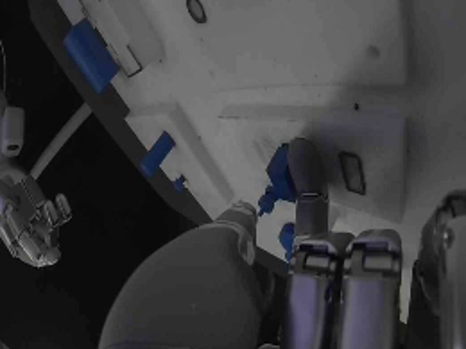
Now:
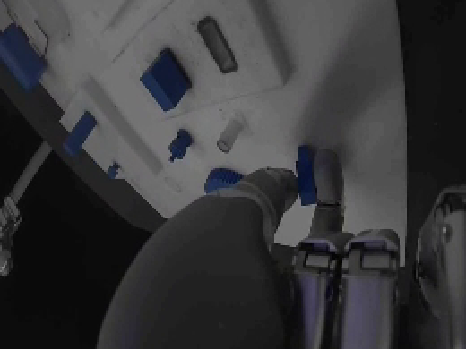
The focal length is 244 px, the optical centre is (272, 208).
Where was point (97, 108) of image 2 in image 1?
[179, 134]
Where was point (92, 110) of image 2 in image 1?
[172, 133]
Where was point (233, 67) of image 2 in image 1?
[361, 194]
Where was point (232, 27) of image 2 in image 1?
[375, 175]
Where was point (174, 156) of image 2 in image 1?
[263, 212]
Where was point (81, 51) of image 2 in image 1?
[172, 80]
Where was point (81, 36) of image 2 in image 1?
[177, 70]
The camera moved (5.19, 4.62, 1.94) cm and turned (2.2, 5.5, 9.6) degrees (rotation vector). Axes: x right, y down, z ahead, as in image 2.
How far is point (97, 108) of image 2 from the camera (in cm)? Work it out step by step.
In image 1: (179, 134)
Lens distortion: too large to triangulate
Depth ≈ 18.4 cm
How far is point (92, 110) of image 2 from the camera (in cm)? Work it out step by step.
In image 1: (172, 133)
Lens distortion: too large to triangulate
Depth ≈ 18.9 cm
